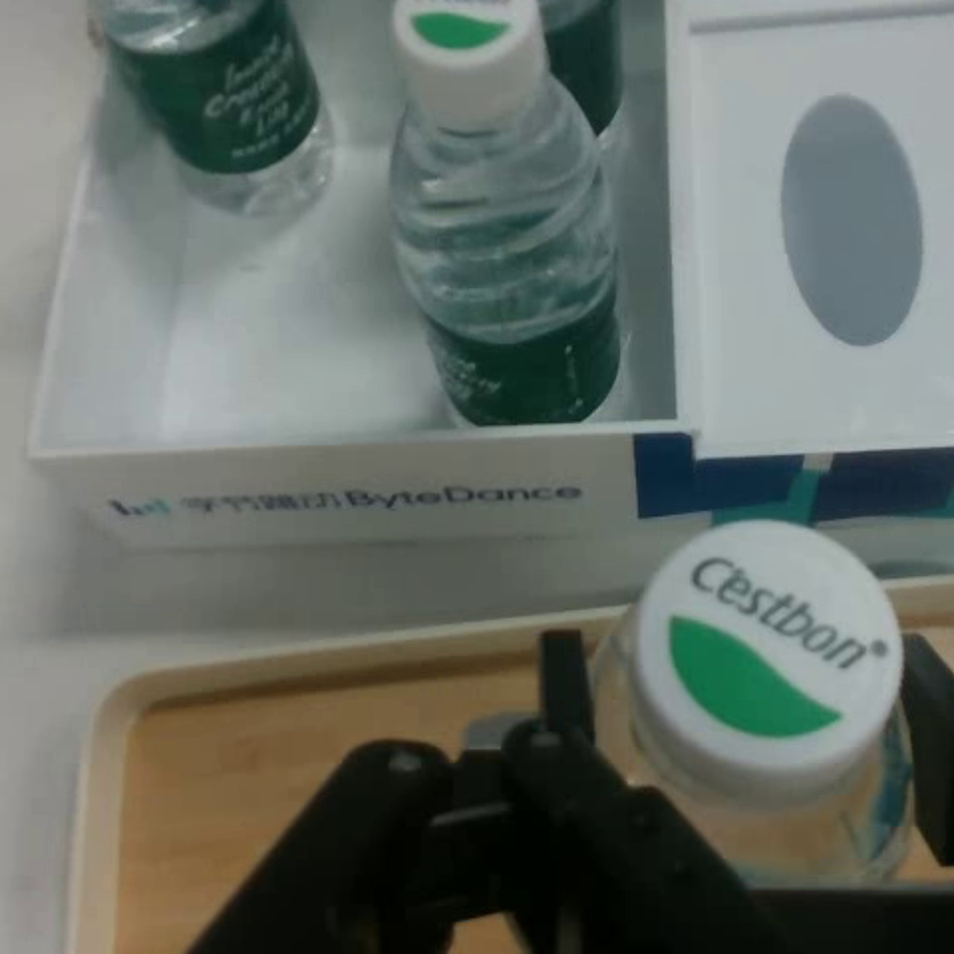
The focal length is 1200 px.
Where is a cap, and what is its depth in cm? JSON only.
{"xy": [474, 54], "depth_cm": 25.1}
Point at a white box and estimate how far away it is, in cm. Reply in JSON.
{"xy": [239, 392], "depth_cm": 44.1}
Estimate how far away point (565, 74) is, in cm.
39.0
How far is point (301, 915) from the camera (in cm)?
10.2
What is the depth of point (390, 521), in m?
0.399
